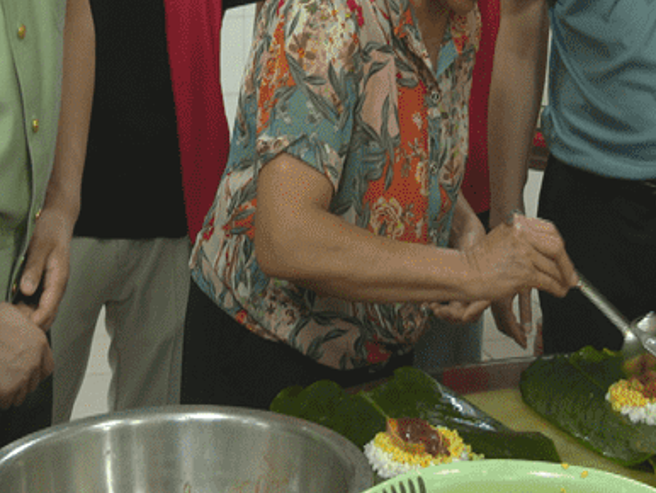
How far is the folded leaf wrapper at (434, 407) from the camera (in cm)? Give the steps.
Opposite edges: (273, 411), (538, 432)
Real size ≈ 29.2 cm
Size in pixels = √((538 − 273)² + (432 − 411)²) = 266 px
Focal length ≈ 1210 px
Distance = focal length × real size / size in pixels = 1210 × 29.2 / 266 = 132.8 cm
